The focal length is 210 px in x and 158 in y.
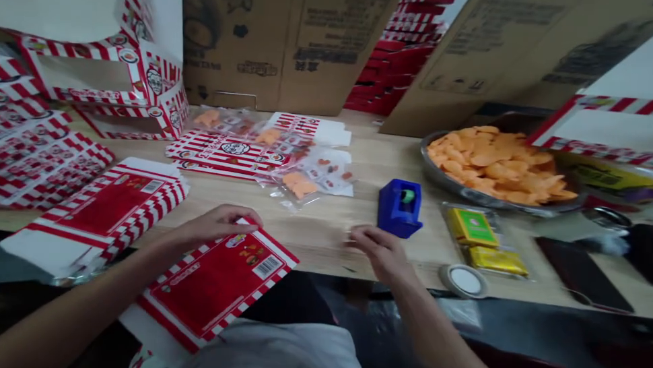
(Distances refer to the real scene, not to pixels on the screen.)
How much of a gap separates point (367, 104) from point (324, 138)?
1.062ft

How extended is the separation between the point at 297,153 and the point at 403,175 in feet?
0.991

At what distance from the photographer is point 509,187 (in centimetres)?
59.7

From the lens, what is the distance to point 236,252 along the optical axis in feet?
0.973

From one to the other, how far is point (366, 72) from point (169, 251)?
87.5cm

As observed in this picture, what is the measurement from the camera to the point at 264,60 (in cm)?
55.0

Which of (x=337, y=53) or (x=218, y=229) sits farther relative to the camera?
(x=337, y=53)

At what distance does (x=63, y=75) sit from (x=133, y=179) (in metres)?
0.375

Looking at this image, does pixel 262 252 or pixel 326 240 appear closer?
pixel 262 252

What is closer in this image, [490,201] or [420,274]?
[420,274]

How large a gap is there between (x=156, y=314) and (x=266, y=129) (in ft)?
1.935

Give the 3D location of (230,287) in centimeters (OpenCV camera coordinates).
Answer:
(-13.5, 19.7, 28.0)

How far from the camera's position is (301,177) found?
0.506 meters

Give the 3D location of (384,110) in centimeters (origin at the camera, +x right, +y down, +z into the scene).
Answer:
(20.8, -36.8, 87.6)

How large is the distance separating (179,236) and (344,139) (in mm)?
585

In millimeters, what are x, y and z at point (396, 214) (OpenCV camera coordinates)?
(129, 77, 460)

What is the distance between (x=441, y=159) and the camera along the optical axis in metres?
0.613

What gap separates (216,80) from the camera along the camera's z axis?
587 millimetres

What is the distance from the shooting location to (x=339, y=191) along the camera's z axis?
1.717 feet

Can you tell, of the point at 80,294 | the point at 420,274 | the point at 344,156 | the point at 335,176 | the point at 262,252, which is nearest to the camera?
the point at 80,294

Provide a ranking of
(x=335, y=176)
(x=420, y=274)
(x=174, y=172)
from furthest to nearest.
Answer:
(x=335, y=176) > (x=420, y=274) > (x=174, y=172)

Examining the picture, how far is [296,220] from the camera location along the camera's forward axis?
1.452ft

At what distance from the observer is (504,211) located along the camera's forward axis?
63.4 cm
